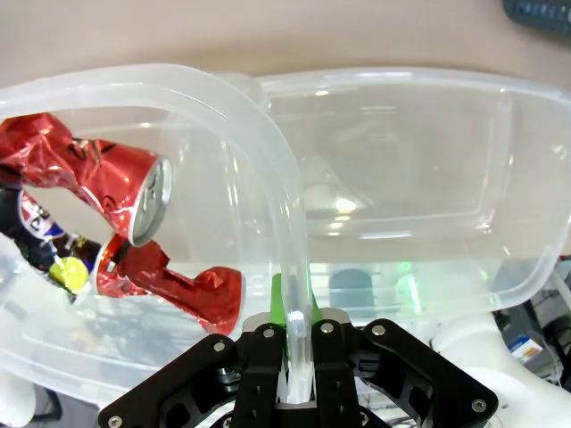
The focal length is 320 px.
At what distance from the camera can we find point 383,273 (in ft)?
1.228

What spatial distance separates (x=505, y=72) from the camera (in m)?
0.235

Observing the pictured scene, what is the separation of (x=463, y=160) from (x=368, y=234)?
0.130 metres

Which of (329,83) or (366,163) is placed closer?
(329,83)

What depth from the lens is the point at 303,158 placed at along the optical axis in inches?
11.95

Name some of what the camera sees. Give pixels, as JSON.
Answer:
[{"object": "red cans", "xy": [108, 174]}]

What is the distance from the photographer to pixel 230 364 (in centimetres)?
10.5

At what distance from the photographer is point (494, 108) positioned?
256mm

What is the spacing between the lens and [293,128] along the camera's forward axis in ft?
0.947

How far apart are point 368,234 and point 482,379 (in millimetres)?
247

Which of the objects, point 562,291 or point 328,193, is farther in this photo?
point 562,291

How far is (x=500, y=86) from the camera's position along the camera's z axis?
0.244 metres

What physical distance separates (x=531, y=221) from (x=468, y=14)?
0.834ft

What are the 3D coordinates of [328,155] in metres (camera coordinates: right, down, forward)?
(0.040, -0.061, 0.300)

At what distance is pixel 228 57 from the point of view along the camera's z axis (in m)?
0.256

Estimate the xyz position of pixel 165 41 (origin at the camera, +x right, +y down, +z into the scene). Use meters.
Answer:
(-0.109, -0.162, 0.248)

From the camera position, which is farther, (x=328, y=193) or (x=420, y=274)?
(x=420, y=274)

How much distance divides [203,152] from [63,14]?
0.223m
